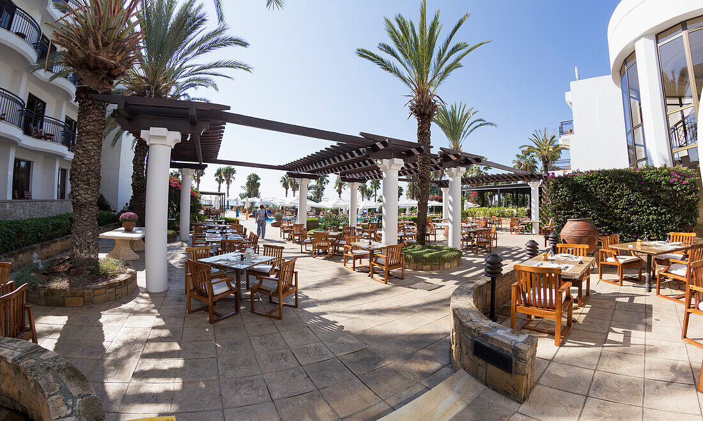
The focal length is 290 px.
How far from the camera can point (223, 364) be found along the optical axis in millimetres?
3070

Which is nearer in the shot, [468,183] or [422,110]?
[422,110]

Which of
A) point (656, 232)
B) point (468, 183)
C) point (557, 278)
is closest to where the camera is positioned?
point (557, 278)

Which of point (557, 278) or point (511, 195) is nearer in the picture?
point (557, 278)

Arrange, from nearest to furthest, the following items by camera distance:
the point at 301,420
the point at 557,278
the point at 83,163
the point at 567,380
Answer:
the point at 301,420
the point at 567,380
the point at 557,278
the point at 83,163

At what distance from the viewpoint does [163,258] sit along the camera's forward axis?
5.64 meters

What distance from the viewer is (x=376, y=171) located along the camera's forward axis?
14719 millimetres

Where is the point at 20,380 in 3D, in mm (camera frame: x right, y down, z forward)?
(-2402, 1232, 2086)

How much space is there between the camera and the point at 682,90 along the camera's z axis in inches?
394

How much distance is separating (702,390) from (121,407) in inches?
192

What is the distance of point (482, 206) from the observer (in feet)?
117

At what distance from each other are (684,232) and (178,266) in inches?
547

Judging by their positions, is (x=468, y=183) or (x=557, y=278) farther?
(x=468, y=183)

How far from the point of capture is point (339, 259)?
388 inches

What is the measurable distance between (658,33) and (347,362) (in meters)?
15.8

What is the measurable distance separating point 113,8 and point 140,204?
848 centimetres

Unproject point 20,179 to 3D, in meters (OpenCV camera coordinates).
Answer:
(-13.96, -1.29, 12.12)

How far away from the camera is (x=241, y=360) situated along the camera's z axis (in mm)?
3152

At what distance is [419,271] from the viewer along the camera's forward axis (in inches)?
308

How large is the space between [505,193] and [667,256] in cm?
3672

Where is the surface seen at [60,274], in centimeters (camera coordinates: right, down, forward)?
(-537, 118, 530)

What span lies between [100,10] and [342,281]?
6.92 meters

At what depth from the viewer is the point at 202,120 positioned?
5848 mm
